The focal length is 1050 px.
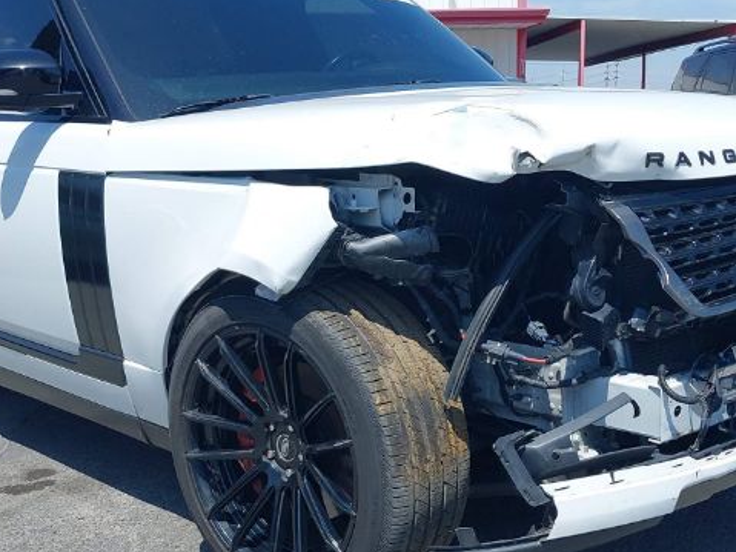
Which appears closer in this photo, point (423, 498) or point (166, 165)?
point (423, 498)

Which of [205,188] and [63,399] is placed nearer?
[205,188]

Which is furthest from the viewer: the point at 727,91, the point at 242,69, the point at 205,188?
the point at 727,91

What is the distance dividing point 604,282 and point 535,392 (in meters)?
0.31

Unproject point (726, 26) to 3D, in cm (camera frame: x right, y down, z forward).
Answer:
(739, -514, 2164)

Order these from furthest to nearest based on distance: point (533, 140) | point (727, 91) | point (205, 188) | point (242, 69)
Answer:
point (727, 91) > point (242, 69) > point (205, 188) > point (533, 140)

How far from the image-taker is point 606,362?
2.48 m

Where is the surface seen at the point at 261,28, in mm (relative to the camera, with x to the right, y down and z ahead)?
(-370, -865, 3682)

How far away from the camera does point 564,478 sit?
7.98 ft

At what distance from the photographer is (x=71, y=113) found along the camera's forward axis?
337 centimetres

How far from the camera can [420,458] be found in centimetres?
247

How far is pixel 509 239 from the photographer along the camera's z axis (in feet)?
8.83

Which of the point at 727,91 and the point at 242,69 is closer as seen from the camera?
the point at 242,69

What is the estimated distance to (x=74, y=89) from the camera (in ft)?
11.0

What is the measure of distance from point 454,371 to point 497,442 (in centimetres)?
19

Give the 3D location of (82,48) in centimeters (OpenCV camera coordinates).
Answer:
(-91, -73, 337)

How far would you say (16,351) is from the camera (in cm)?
381

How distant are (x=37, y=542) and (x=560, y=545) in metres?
1.88

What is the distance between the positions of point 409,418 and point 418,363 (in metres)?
0.14

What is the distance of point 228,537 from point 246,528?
0.28ft

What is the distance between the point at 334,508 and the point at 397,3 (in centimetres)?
234

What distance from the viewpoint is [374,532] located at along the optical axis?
2501mm

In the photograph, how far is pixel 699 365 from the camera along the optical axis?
2541mm
